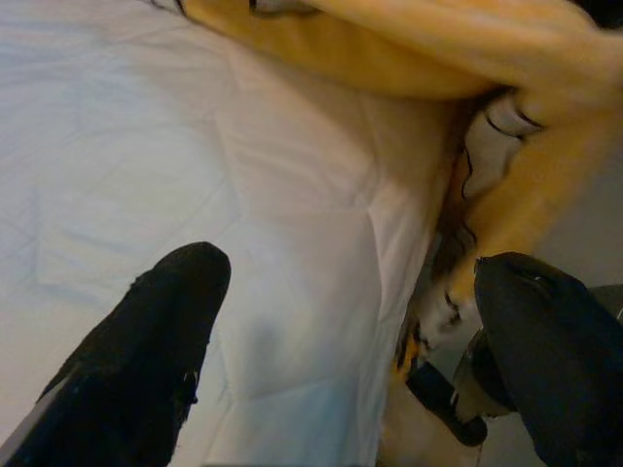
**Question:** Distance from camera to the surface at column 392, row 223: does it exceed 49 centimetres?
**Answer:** no

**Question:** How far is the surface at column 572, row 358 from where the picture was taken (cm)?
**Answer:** ~6.8 centimetres

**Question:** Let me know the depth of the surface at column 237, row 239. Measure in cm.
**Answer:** ~24.8 centimetres

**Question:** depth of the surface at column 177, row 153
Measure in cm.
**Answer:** ~27.6 centimetres

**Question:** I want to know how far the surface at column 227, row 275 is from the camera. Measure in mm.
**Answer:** ~106 millimetres

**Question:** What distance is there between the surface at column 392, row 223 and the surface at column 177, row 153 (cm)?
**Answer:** ~16.2 centimetres

